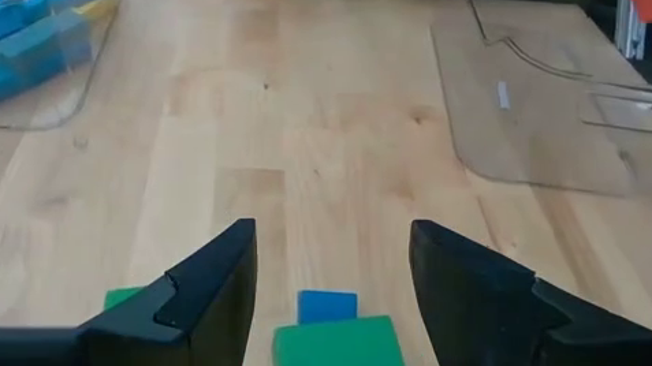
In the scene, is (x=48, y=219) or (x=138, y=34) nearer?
(x=48, y=219)

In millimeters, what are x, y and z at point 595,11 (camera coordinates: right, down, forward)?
(321, -206, 543)

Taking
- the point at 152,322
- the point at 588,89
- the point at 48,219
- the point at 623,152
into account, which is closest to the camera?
the point at 152,322

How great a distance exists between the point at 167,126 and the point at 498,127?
0.896 ft

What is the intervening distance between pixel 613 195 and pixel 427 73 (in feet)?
0.596

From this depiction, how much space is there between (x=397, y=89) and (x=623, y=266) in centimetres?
21.4

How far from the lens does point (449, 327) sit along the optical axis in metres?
0.088

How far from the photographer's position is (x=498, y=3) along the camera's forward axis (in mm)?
534

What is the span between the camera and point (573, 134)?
39.6cm

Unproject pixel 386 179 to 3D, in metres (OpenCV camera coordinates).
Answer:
(0.043, -0.003, 0.329)

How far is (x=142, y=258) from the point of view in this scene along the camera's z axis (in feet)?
0.846

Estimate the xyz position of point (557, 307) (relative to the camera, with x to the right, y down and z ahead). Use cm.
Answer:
(3.3, 1.8, 6.6)

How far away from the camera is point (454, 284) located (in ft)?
0.278

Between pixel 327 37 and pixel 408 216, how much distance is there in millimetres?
215

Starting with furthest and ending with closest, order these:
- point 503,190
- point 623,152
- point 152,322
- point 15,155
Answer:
point 623,152 > point 503,190 > point 15,155 > point 152,322

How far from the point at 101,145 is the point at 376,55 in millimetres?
260

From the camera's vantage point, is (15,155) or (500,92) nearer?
(15,155)

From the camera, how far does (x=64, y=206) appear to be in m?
0.270

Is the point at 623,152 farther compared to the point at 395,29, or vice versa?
the point at 395,29

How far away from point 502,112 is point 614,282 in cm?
16.2

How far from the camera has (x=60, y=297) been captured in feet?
0.773

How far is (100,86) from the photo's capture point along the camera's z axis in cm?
34.2

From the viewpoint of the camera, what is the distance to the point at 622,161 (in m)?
0.382
